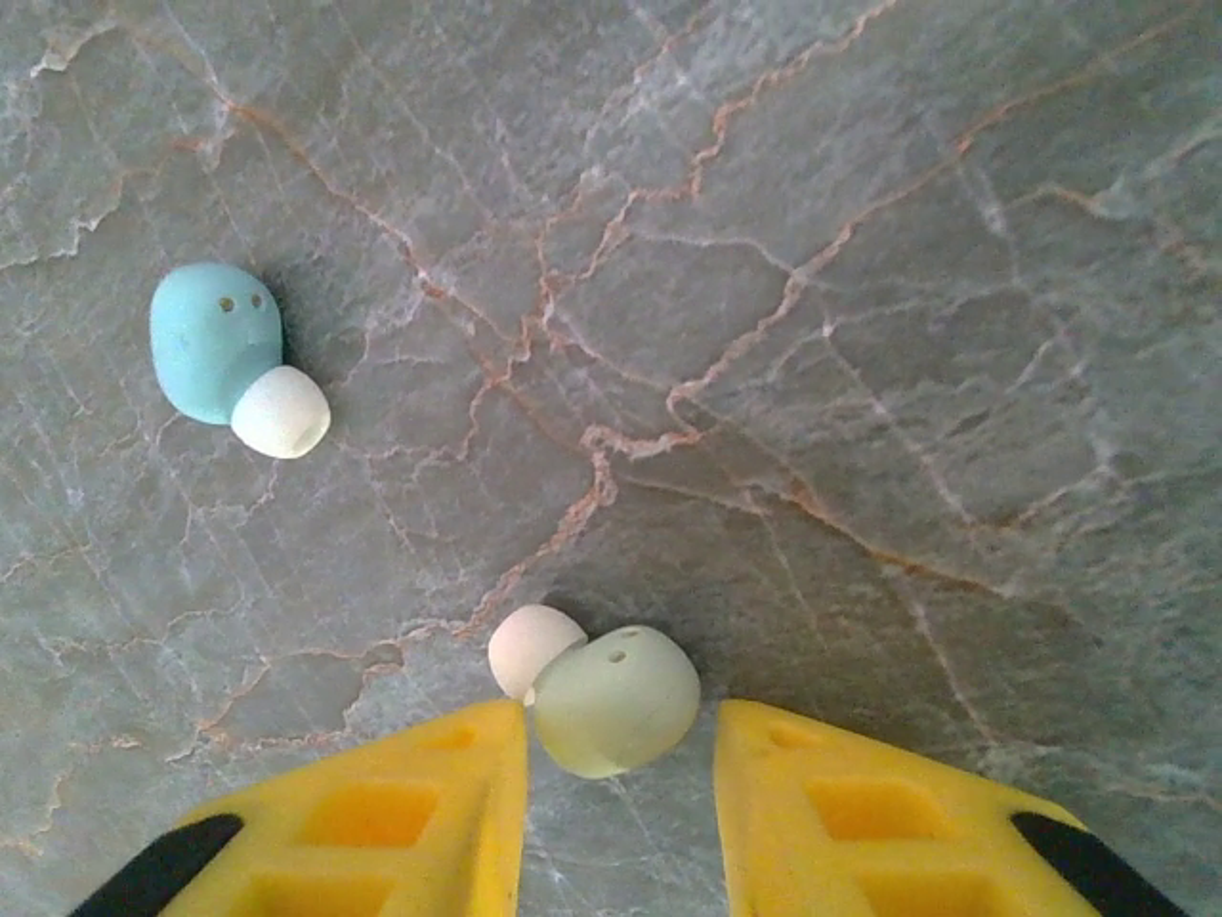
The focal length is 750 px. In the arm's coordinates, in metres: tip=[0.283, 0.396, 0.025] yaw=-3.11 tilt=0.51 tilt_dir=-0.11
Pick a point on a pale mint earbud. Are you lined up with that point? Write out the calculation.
Pale mint earbud: pixel (615, 702)
Going straight down, the gripper lands at: (621, 733)
Offset right in the picture ~ 0.002 m
Offset up in the picture ~ 0.009 m
Picture right, in the arm's axes = (cos(yaw), sin(yaw)) = (cos(-3.11), sin(-3.11)) = (-1.000, -0.032)
Picture up, in the arm's axes = (-sin(yaw), cos(yaw)) = (0.032, -1.000)
Move = offset right * picture right + offset up * picture up = 0.002 * (-1.000, -0.032) + 0.009 * (0.032, -1.000) = (-0.002, -0.009) m
New position = tip + move = (0.283, 0.396) + (-0.002, -0.009) = (0.281, 0.387) m
Distance to move = sqrt((-0.002)**2 + (-0.009)**2) = 0.009 m
Lined up (within 0.02 m)? 0.009 < 0.02, so yes
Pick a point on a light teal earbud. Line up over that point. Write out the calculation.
Light teal earbud: pixel (210, 341)
Going straight down, the gripper lands at: (621, 733)
Offset right in the picture ~ -0.053 m
Offset up in the picture ~ 0.046 m
Picture right, in the arm's axes = (cos(yaw), sin(yaw)) = (cos(-3.11), sin(-3.11)) = (-1.000, -0.032)
Picture up, in the arm's axes = (-sin(yaw), cos(yaw)) = (0.032, -1.000)
Move = offset right * picture right + offset up * picture up = -0.053 * (-1.000, -0.032) + 0.046 * (0.032, -1.000) = (0.054, -0.044) m
New position = tip + move = (0.283, 0.396) + (0.054, -0.044) = (0.337, 0.352) m
Distance to move = sqrt(0.054**2 + (-0.044)**2) = 0.070 m
Already lined up (within 0.02 m)? 0.070 >= 0.02, so no
